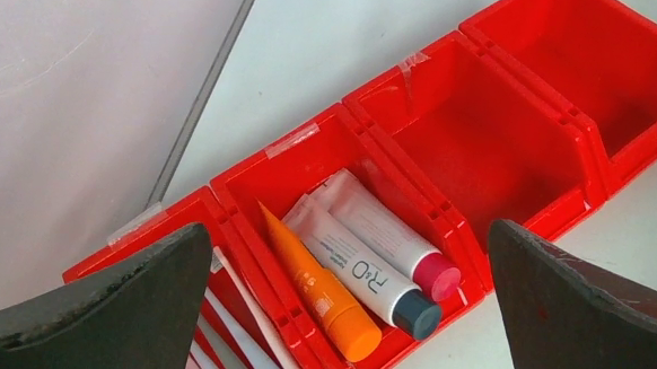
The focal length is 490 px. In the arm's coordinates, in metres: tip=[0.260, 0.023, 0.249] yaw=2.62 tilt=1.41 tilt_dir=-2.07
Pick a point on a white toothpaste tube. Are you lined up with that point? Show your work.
White toothpaste tube: at (386, 291)
Spot straight below the gripper: (394, 356)
Offset right in the picture ~ -0.001 m
Offset up in the picture ~ 0.033 m
Picture right, in the arm's axes = (cos(yaw), sin(yaw)) = (cos(2.62), sin(2.62)) = (-0.867, 0.498)
Picture up, in the arm's axes = (-sin(yaw), cos(yaw)) = (-0.498, -0.867)
Move = offset right * picture right + offset up * picture up = -0.001 * (-0.867, 0.498) + 0.033 * (-0.498, -0.867) = (-0.016, -0.029) m
Target = tip + move = (0.260, 0.023) + (-0.016, -0.029) = (0.244, -0.006) m
Length of the move = sqrt((-0.016)**2 + (-0.029)**2) = 0.033 m
Lined up (within 0.02 m)? 0.033 >= 0.02, so no
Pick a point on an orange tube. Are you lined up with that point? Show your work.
Orange tube: at (347, 323)
Spot straight below the gripper: (394, 356)
Offset right in the picture ~ -0.027 m
Offset up in the picture ~ 0.015 m
Picture right, in the arm's axes = (cos(yaw), sin(yaw)) = (cos(2.62), sin(2.62)) = (-0.867, 0.498)
Picture up, in the arm's axes = (-sin(yaw), cos(yaw)) = (-0.498, -0.867)
Move = offset right * picture right + offset up * picture up = -0.027 * (-0.867, 0.498) + 0.015 * (-0.498, -0.867) = (0.016, -0.026) m
Target = tip + move = (0.260, 0.023) + (0.016, -0.026) = (0.276, -0.003) m
Length of the move = sqrt(0.016**2 + (-0.026)**2) = 0.031 m
Lined up (within 0.02 m)? 0.031 >= 0.02, so no
